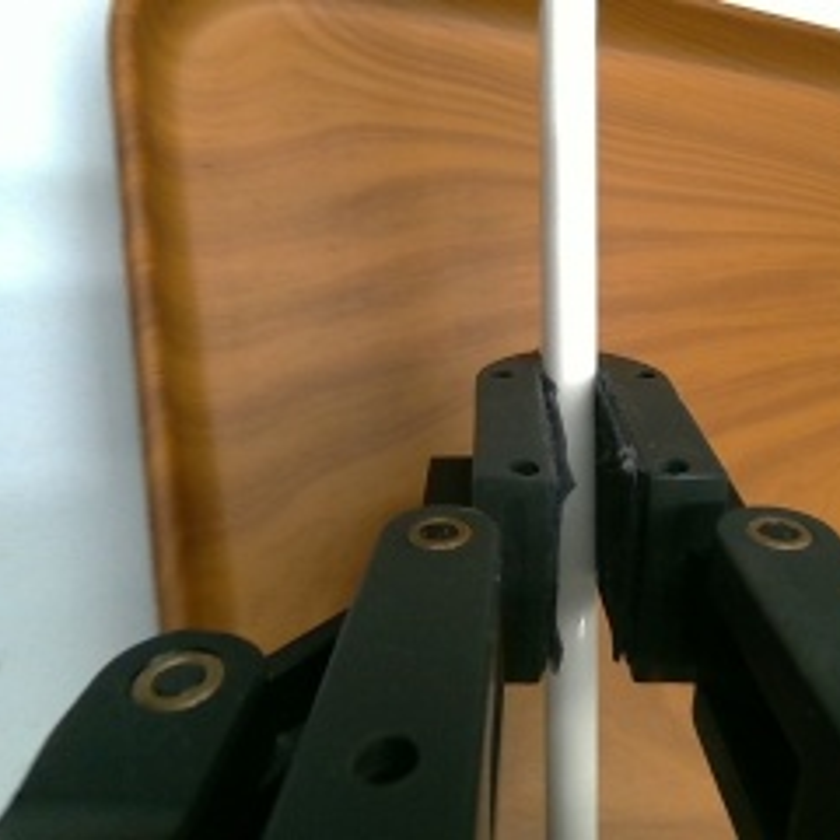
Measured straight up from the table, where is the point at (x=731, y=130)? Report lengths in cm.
0.0cm.
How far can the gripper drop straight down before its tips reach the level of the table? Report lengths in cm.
2.1cm.
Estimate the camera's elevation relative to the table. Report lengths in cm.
11.3cm.
